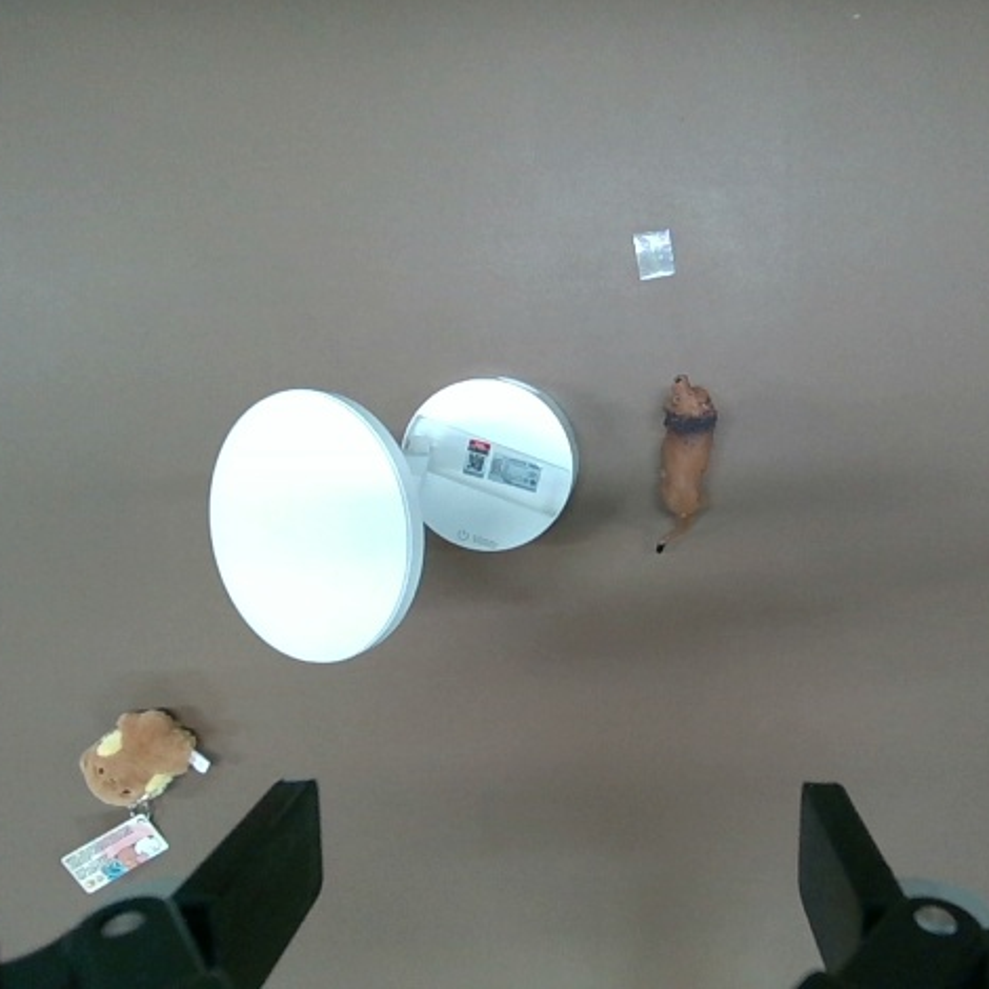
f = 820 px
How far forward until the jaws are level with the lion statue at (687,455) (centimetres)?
36.2
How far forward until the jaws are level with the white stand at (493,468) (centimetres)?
39.6
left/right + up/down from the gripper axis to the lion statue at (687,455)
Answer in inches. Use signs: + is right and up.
[2.2, 2.2]
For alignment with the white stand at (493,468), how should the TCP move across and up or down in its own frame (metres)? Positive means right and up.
[-0.073, 0.045]
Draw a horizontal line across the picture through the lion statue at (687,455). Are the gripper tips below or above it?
below
